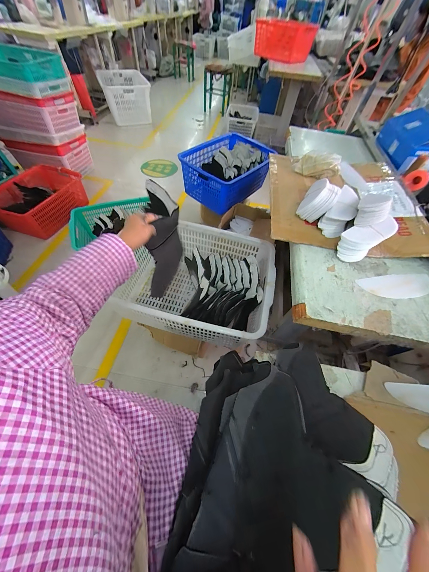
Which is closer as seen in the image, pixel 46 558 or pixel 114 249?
pixel 46 558

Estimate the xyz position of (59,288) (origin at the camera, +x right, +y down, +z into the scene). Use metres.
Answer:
(-0.269, 0.005, 0.342)

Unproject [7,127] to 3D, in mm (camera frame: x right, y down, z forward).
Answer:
(-1595, -1219, 1516)

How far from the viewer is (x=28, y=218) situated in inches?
51.51

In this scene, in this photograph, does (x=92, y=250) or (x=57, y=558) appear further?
(x=92, y=250)

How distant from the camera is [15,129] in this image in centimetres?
151.9

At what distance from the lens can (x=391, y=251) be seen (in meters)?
0.576

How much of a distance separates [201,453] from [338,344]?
3.607 ft

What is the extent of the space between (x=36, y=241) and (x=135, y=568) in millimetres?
1894

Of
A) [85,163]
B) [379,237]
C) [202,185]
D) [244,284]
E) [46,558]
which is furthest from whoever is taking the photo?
[85,163]

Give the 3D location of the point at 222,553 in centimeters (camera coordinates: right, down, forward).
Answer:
(0.8, 27.4, 20.2)

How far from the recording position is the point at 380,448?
299 millimetres

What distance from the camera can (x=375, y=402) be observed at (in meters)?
0.398

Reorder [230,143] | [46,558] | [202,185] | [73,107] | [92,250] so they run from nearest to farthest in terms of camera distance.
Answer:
[46,558], [92,250], [202,185], [230,143], [73,107]

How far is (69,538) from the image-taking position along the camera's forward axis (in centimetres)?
14.6

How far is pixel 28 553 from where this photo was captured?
0.124m

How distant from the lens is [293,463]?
23.8 cm

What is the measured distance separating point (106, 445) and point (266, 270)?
0.645 metres

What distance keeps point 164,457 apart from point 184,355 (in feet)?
2.442

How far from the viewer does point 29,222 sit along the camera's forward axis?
1331mm

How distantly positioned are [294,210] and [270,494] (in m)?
0.666

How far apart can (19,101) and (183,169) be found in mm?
1308

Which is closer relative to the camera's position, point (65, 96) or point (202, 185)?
point (202, 185)
